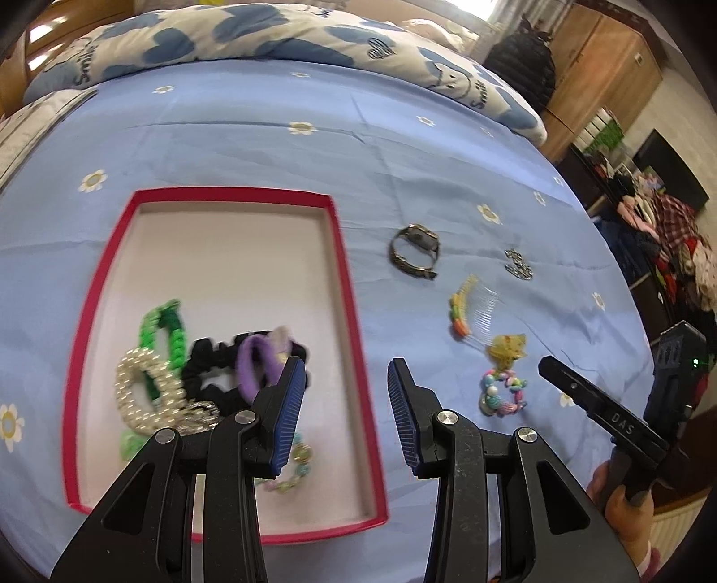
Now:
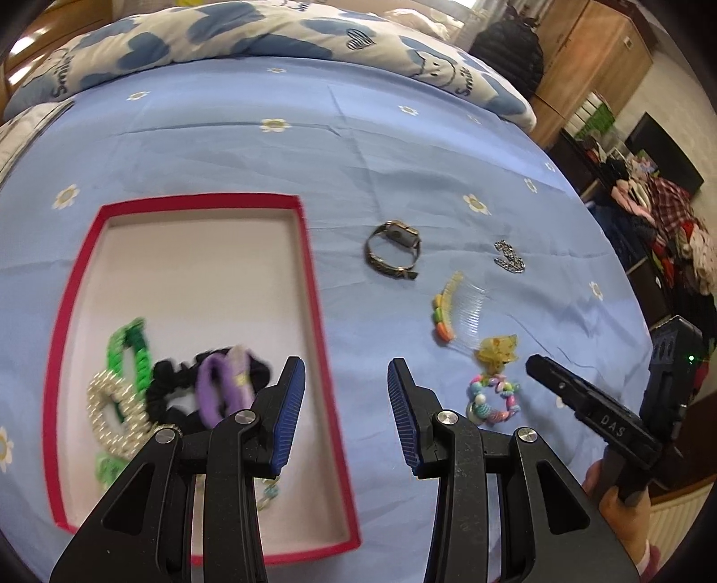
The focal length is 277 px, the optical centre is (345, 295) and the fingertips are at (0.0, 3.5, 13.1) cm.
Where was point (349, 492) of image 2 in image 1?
[379, 470]
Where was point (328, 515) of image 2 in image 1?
[358, 493]
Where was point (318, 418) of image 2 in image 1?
[349, 401]
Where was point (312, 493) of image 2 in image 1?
[342, 471]
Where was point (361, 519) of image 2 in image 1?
[389, 496]
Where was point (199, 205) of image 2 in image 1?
[233, 198]
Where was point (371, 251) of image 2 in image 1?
[395, 251]
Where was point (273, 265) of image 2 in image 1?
[306, 257]
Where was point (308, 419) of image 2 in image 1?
[339, 402]
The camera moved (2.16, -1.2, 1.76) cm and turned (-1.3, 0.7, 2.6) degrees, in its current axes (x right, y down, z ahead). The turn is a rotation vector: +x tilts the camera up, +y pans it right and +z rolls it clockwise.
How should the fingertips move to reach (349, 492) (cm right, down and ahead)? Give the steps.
Same point in image 1: (379, 470)
Lens distortion: too large to triangulate
Estimated depth ~ 13.2 cm
Right of the camera ~ 0.2 cm
Down from the camera ~ 11.5 cm
From the fingertips = (right, down, depth) - fingertips = (0.2, 11.5, 13.2) - (0.0, 3.5, 13.1) = (0.2, 8.0, 0.1) cm
Between the fingers? no
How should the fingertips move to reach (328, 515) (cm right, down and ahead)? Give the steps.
Same point in image 1: (358, 493)
Lens distortion: too large to triangulate
Estimated depth ~ 13.8 cm
Right of the camera ~ -1.1 cm
Down from the camera ~ 14.4 cm
From the fingertips = (right, down, depth) - fingertips = (-1.1, 14.4, 13.8) - (0.0, 3.5, 13.1) = (-1.1, 10.9, 0.7) cm
Between the fingers? no
